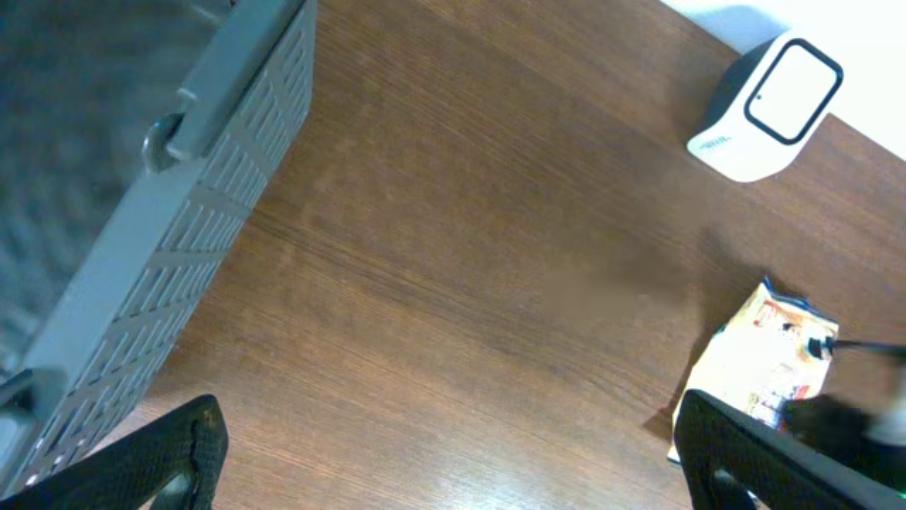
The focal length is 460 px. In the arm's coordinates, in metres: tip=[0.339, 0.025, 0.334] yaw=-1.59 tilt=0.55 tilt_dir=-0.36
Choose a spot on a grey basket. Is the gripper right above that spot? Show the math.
Grey basket: pixel (87, 363)
Going straight down, the gripper lands at: (378, 312)
Offset right in the picture ≈ -0.104 m
Offset up in the picture ≈ 0.001 m
Picture right, in the arm's axes = (cos(yaw), sin(yaw)) = (cos(-1.59), sin(-1.59)) = (-0.019, -1.000)
Picture up, in the arm's axes = (-sin(yaw), cos(yaw)) = (1.000, -0.019)
Move = offset right · picture right + offset up · picture up = -0.104 · (-0.019, -1.000) + 0.001 · (1.000, -0.019) = (0.003, 0.104) m
New position = tip + move = (0.339, 0.025) + (0.003, 0.104) = (0.342, 0.129) m
Distance to move = √(0.003² + 0.104²) = 0.104 m
Lined up (within 0.02 m)? 0.104 ≥ 0.02, so no
